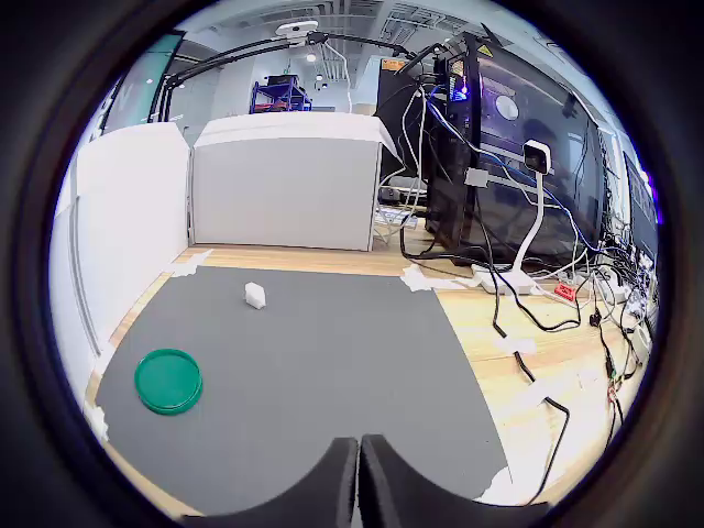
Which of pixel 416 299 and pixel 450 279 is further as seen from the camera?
pixel 450 279

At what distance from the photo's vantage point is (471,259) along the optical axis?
48.7cm

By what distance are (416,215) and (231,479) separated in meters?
0.740

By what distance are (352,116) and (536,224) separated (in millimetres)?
371

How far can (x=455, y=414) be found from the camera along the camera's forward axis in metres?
0.216

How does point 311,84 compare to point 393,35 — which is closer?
point 393,35

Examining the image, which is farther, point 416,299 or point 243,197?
point 243,197

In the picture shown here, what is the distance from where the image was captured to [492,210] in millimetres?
471

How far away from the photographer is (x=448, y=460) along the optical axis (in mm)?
170

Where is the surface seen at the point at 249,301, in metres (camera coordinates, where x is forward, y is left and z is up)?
(0.349, 0.125, -0.034)

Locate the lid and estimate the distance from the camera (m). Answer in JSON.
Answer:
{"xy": [169, 381], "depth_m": 0.209}

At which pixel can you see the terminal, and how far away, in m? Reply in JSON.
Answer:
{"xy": [255, 295], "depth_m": 0.343}

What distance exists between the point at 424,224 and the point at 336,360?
509 mm

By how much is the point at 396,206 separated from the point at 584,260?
1.853ft

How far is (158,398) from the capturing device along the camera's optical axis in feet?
0.600

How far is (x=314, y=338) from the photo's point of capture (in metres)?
0.305

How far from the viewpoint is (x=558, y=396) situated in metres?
0.212

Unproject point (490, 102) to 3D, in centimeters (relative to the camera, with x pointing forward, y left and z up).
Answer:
(38.8, -22.9, 29.0)

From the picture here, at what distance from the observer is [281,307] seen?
0.354m
